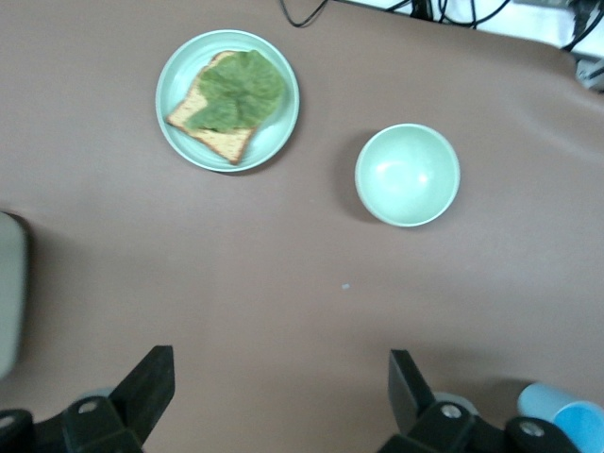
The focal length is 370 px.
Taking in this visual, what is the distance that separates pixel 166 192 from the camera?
0.531 meters

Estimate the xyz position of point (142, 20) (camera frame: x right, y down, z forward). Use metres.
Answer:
(-0.234, -0.304, 0.524)

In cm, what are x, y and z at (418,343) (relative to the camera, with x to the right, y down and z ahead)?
(16.7, 16.6, 53.6)

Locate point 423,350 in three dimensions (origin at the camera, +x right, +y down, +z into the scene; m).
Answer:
(0.174, 0.177, 0.537)

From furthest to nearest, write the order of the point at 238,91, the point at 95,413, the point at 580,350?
the point at 580,350 → the point at 238,91 → the point at 95,413

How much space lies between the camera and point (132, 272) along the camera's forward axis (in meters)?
0.535

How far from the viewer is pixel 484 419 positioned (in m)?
0.538

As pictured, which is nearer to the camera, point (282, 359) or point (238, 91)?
point (238, 91)

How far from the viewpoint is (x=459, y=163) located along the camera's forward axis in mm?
528

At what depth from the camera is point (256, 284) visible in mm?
535

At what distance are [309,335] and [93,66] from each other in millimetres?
501

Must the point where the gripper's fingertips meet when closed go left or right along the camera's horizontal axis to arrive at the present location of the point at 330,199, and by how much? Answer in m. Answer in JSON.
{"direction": "right", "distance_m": 0.048}

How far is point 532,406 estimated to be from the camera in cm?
50.1

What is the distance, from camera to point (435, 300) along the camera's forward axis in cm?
53.4

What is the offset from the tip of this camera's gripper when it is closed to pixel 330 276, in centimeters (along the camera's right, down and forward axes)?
(4.8, 0.4, 37.0)

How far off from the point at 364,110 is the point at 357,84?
40mm

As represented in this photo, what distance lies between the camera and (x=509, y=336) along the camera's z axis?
53.5cm

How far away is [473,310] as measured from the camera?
1.754 feet

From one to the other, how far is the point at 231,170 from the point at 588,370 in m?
0.597

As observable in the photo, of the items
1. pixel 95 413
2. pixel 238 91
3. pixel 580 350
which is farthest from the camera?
pixel 580 350

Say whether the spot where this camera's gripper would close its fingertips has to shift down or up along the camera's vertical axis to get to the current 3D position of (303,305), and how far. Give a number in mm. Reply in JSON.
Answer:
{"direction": "down", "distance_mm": 47}

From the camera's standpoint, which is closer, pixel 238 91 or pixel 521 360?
pixel 238 91

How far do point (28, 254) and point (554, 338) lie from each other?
2.578 feet

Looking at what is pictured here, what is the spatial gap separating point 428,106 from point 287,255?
0.975 feet

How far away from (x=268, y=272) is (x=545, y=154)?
0.439 m

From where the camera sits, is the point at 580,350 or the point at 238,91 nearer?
the point at 238,91

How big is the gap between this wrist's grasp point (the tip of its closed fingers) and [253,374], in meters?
0.409
